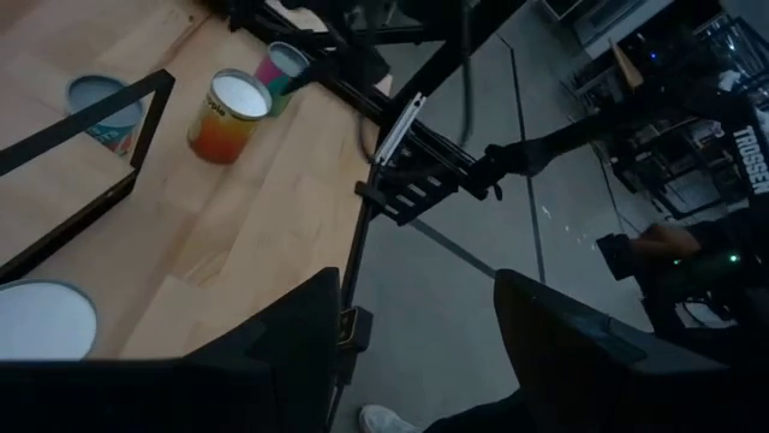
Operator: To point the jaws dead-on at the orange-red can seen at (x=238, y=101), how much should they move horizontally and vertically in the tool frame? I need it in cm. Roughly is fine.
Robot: Left: 18 cm, then up: 3 cm
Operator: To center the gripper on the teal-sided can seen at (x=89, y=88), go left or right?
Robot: Left
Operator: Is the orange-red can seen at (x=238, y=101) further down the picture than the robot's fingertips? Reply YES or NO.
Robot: NO
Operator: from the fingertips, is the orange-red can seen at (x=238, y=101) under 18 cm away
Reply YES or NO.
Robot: NO
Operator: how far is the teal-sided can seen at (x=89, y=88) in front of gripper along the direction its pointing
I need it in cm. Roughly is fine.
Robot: About 30 cm
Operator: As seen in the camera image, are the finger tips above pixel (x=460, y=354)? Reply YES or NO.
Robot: YES
